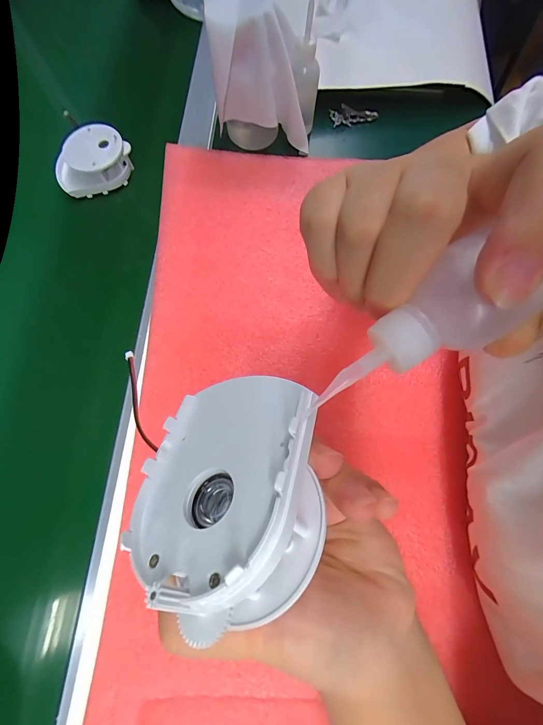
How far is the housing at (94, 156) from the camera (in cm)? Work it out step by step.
Endpoints: (55, 166), (133, 165)
True span: about 8.7 cm
Apparent span = sqrt((133 - 55)^2 + (166 - 165)^2) = 78 px
Focal length: about 310 px
Depth = focal length * true span / apparent span = 310 * 8.7 / 78 = 34.6 cm
